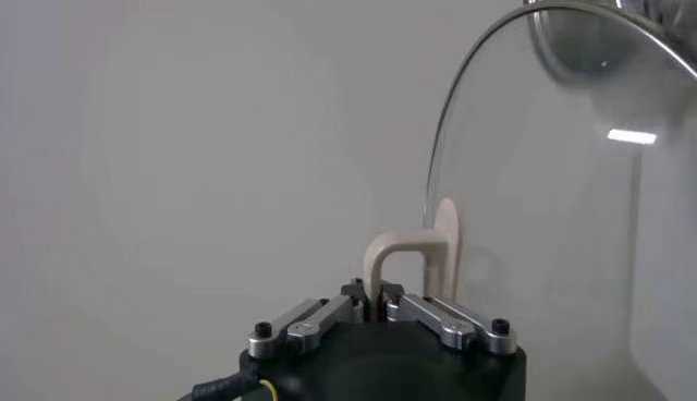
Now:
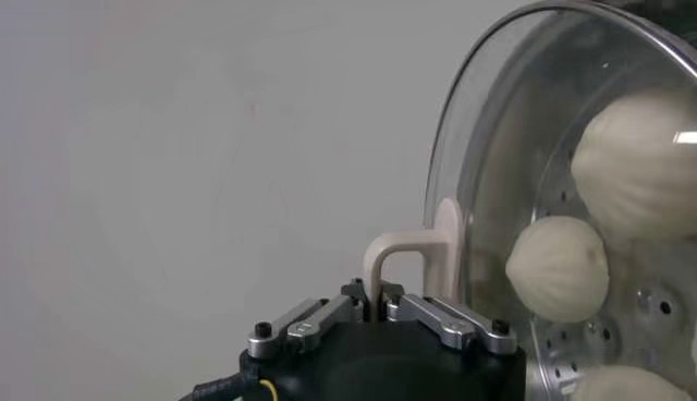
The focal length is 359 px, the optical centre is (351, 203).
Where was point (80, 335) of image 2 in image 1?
[196, 169]
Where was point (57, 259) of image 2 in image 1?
[169, 104]
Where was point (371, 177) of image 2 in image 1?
out of view
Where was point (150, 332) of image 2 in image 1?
[251, 159]
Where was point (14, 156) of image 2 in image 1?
[122, 15]
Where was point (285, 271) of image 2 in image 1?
[359, 79]
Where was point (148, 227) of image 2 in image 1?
[234, 58]
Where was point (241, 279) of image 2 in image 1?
[320, 94]
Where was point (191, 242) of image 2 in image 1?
[271, 66]
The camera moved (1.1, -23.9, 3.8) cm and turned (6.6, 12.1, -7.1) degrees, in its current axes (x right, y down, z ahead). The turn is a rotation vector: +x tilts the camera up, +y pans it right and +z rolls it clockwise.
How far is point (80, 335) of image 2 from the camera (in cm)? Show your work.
Match in image 1: (196, 169)
Lens distortion: small
Corrected for the turn = (196, 169) rotated by (-6.6, -12.1, 7.1) degrees = (101, 183)
Parallax in y = 183 - 335 = -152 px
Pixels from centre = 183 - 203 = -20 px
Depth = (focal length * move down - pixels from centre * move ahead) / parallax = (359 * (-23.9) - (-20) * 3.8) / (-152) = (-8580.1 - (-76)) / (-152) = -8504.1 / (-152) = 55.9 cm
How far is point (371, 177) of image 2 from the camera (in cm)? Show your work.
Match in image 1: out of view, so can't triangulate
Depth ≈ 52.3 cm
